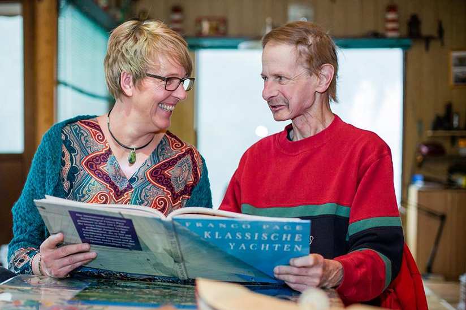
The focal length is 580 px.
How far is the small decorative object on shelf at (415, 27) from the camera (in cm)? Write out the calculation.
Endpoints: (413, 13), (414, 38)
Actual span ≈ 27.5 cm
Span in pixels = √((414 − 413)² + (38 − 13)²) = 25 px
Distance = focal length × actual span / span in pixels = 580 × 27.5 / 25 = 638.0 cm
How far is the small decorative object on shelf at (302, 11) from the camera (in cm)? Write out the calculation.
Endpoints: (287, 12), (314, 12)
Actual span ≈ 30.2 cm
Span in pixels = 314 − 287 = 27 px
Distance = focal length × actual span / span in pixels = 580 × 30.2 / 27 = 648.7 cm
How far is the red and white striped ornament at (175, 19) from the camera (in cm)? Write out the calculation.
Endpoints: (178, 4), (176, 31)
Actual span ≈ 30.8 cm
Span in pixels = √((178 − 176)² + (31 − 4)²) = 27 px
Distance = focal length × actual span / span in pixels = 580 × 30.8 / 27 = 661.6 cm
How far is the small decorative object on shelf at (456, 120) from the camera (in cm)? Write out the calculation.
Endpoints: (456, 112), (455, 129)
Actual span ≈ 18.2 cm
Span in pixels = √((456 − 455)² + (129 − 112)²) = 17 px
Distance = focal length × actual span / span in pixels = 580 × 18.2 / 17 = 620.9 cm
